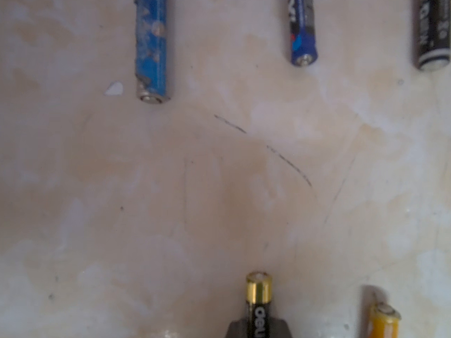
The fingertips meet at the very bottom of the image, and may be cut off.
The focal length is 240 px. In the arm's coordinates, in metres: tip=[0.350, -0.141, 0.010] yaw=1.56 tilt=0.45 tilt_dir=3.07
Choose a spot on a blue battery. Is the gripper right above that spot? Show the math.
Blue battery: pixel (152, 45)
Spot straight below the gripper: (256, 333)
Gap right in the picture ≈ -0.038 m
Gap up in the picture ≈ 0.103 m
Picture right, in the arm's axes = (cos(yaw), sin(yaw)) = (cos(1.56), sin(1.56)) = (0.011, 1.000)
Picture up, in the arm's axes = (-sin(yaw), cos(yaw)) = (-1.000, 0.011)
Move = gap right · picture right + gap up · picture up = -0.038 · (0.011, 1.000) + 0.103 · (-1.000, 0.011) = (-0.103, -0.037) m
Goal = tip + move = (0.350, -0.141) + (-0.103, -0.037) = (0.247, -0.178) m
Distance to move = √((-0.103)² + (-0.037)²) = 0.109 m
Lined up (within 0.02 m)? 0.109 ≥ 0.02, so no
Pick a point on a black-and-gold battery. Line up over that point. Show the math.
Black-and-gold battery: pixel (258, 294)
Spot straight below the gripper: (256, 333)
Gap right in the picture ≈ 0.001 m
Gap up in the picture ≈ 0.016 m
Picture right, in the arm's axes = (cos(yaw), sin(yaw)) = (cos(1.56), sin(1.56)) = (0.011, 1.000)
Picture up, in the arm's axes = (-sin(yaw), cos(yaw)) = (-1.000, 0.011)
Move = gap right · picture right + gap up · picture up = 0.001 · (0.011, 1.000) + 0.016 · (-1.000, 0.011) = (-0.016, 0.001) m
Goal = tip + move = (0.350, -0.141) + (-0.016, 0.001) = (0.334, -0.140) m
Distance to move = √((-0.016)² + 0.001²) = 0.016 m
Lined up before the move (within 0.02 m)? 0.016 < 0.02, so yes
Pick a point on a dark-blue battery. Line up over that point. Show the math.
Dark-blue battery: pixel (302, 34)
Spot straight below the gripper: (256, 333)
Gap right in the picture ≈ 0.017 m
Gap up in the picture ≈ 0.106 m
Picture right, in the arm's axes = (cos(yaw), sin(yaw)) = (cos(1.56), sin(1.56)) = (0.011, 1.000)
Picture up, in the arm's axes = (-sin(yaw), cos(yaw)) = (-1.000, 0.011)
Move = gap right · picture right + gap up · picture up = 0.017 · (0.011, 1.000) + 0.106 · (-1.000, 0.011) = (-0.106, 0.018) m
Goal = tip + move = (0.350, -0.141) + (-0.106, 0.018) = (0.244, -0.123) m
Distance to move = √((-0.106)² + 0.018²) = 0.108 m
Lined up before the move (within 0.02 m)? 0.108 ≥ 0.02, so no
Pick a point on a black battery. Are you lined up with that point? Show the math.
Black battery: pixel (433, 26)
Spot straight below the gripper: (256, 333)
Gap right in the picture ≈ 0.066 m
Gap up in the picture ≈ 0.111 m
Picture right, in the arm's axes = (cos(yaw), sin(yaw)) = (cos(1.56), sin(1.56)) = (0.011, 1.000)
Picture up, in the arm's axes = (-sin(yaw), cos(yaw)) = (-1.000, 0.011)
Move = gap right · picture right + gap up · picture up = 0.066 · (0.011, 1.000) + 0.111 · (-1.000, 0.011) = (-0.110, 0.067) m
Goal = tip + move = (0.350, -0.141) + (-0.110, 0.067) = (0.240, -0.074) m
Distance to move = √((-0.110)² + 0.067²) = 0.129 m
Lined up (within 0.02 m)? 0.129 ≥ 0.02, so no
